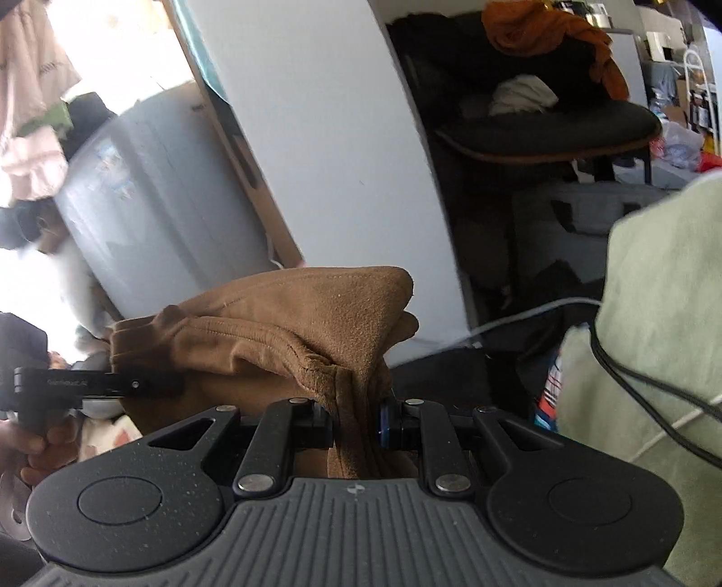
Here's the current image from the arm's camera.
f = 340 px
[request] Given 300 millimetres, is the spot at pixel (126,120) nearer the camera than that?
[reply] no
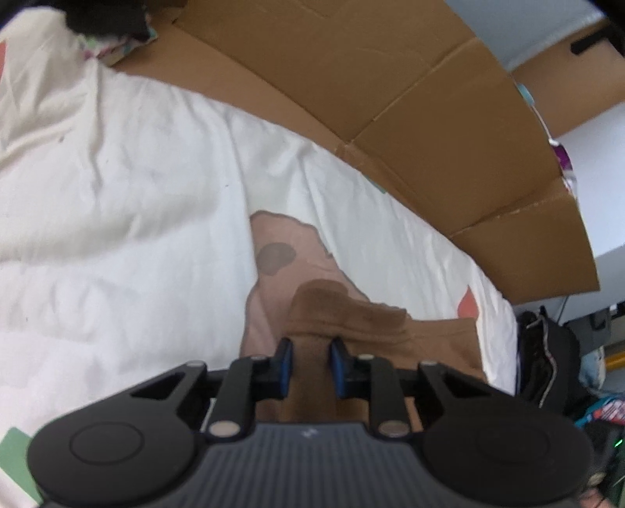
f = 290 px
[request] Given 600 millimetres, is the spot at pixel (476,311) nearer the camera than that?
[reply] yes
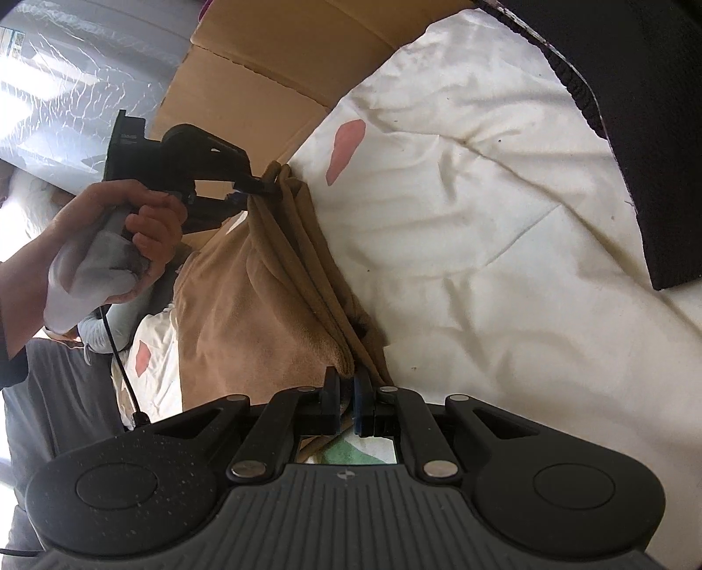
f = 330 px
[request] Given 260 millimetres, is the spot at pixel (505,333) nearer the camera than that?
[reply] yes
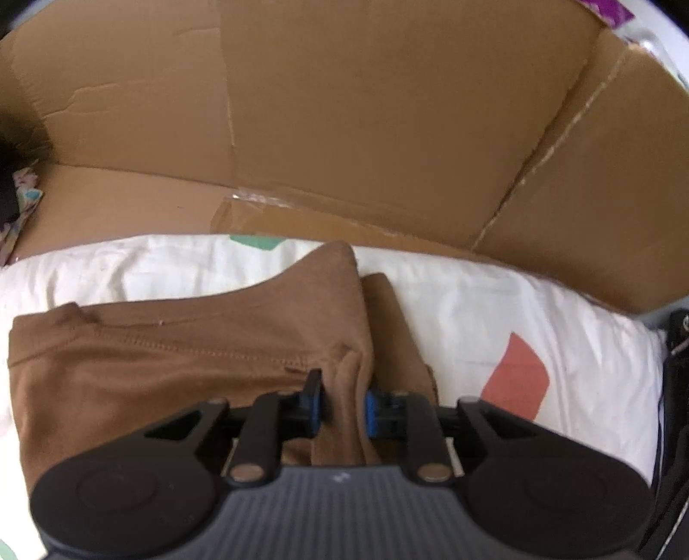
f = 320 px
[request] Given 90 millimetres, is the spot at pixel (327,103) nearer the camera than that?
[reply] no
